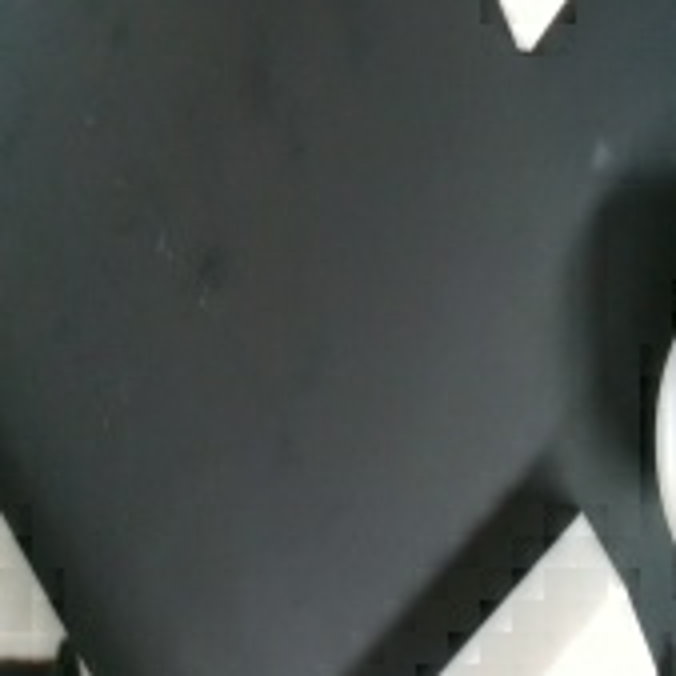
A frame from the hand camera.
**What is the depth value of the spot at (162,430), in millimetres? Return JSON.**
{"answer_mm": 200}

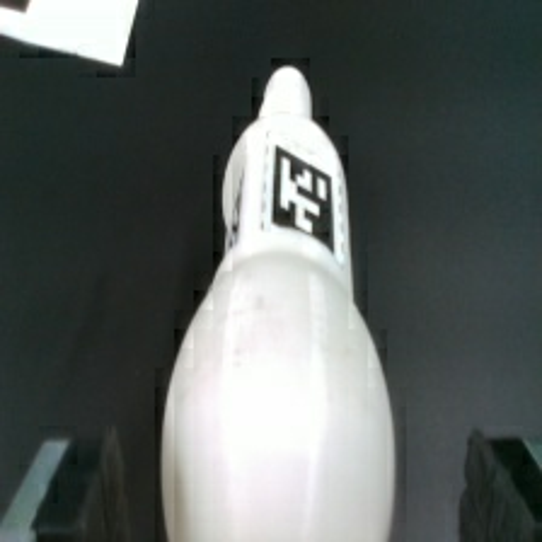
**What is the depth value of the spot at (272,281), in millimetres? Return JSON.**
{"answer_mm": 88}

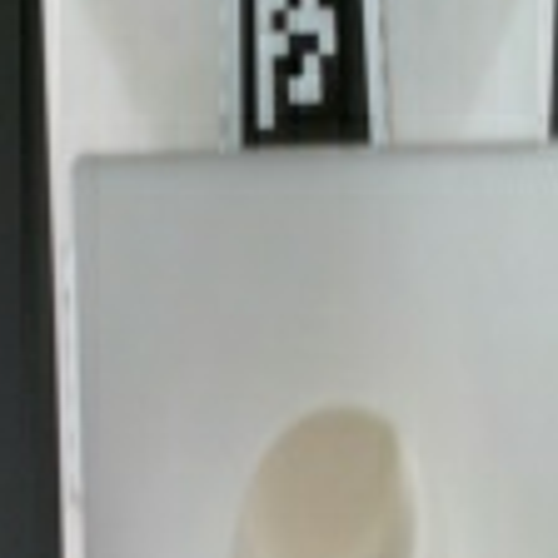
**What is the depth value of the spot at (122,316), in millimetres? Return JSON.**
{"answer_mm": 82}

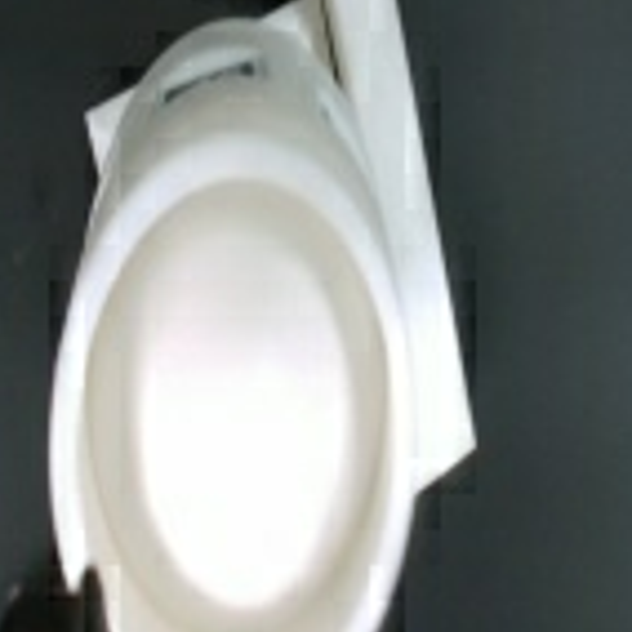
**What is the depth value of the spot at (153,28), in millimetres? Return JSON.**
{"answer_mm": 257}

